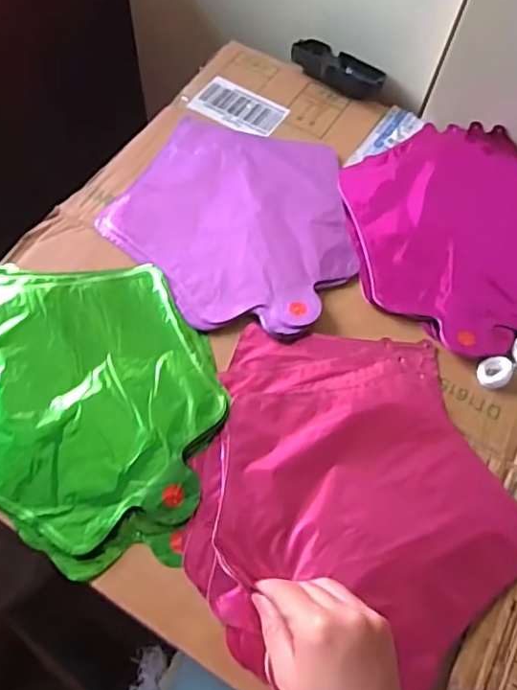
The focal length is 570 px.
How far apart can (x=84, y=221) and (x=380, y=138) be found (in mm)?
336

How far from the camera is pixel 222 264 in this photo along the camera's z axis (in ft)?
1.74

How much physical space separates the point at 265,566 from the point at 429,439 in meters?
0.17

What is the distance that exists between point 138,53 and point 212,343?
643 millimetres

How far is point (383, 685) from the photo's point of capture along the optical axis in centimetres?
33.3

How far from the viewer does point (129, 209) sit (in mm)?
566

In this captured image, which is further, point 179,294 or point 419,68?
point 419,68

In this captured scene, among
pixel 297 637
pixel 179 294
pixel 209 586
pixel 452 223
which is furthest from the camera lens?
pixel 452 223

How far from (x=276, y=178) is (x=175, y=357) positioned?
22.7 centimetres

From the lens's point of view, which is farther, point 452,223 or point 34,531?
point 452,223

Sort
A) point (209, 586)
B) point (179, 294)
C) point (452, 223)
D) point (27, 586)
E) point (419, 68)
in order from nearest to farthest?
point (209, 586)
point (179, 294)
point (452, 223)
point (419, 68)
point (27, 586)

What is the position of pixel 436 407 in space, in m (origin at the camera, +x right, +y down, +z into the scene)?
(0.148, 0.052, 0.481)

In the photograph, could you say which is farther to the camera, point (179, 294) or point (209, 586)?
point (179, 294)

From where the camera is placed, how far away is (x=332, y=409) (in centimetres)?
47.1

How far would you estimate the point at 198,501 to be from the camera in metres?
0.44

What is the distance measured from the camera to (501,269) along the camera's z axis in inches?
21.40

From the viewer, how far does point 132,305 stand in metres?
0.50

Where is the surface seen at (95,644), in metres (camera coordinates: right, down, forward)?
(-0.252, 0.462, 0.867)

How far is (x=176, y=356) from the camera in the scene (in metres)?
0.48

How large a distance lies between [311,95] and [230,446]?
435mm

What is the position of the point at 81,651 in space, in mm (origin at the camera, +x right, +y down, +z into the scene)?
(-270, 467, 856)

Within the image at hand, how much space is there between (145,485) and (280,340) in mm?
170

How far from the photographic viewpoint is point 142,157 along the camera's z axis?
600 millimetres
